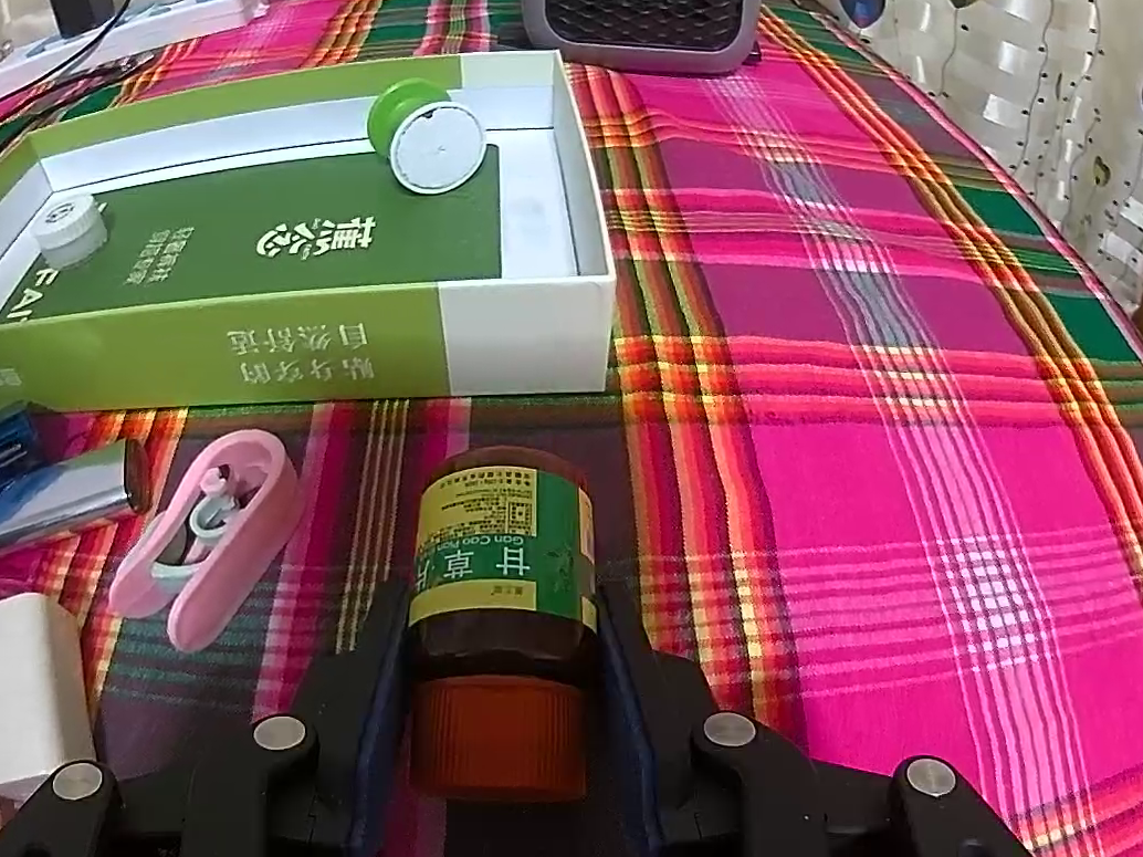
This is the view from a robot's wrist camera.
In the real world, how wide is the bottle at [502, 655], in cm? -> Around 2.9 centimeters.
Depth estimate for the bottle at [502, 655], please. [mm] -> Around 94 millimeters.
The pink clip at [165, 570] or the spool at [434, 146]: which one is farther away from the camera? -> The spool.
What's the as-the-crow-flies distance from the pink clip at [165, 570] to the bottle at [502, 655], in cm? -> Around 7.5 centimeters.
